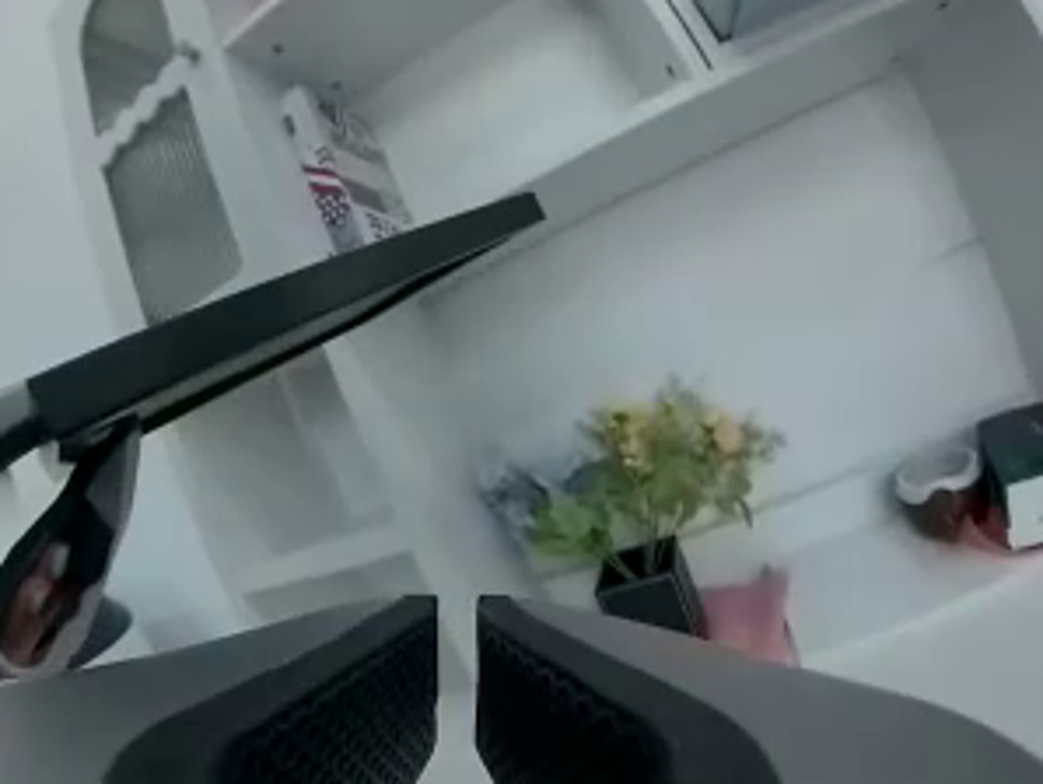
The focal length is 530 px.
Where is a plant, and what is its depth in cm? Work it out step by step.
Location: (670, 460)
Edge pixels: (525, 533), (761, 426)
Size in the image = √((761 − 525)² + (533 − 426)²) = 259 px
Physical size ≈ 30.5 cm
Depth = focal length × physical size / size in the image = 530 × 30.5 / 259 = 62.4 cm
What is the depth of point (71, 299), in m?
1.060
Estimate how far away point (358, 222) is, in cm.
59.0
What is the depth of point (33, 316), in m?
1.140
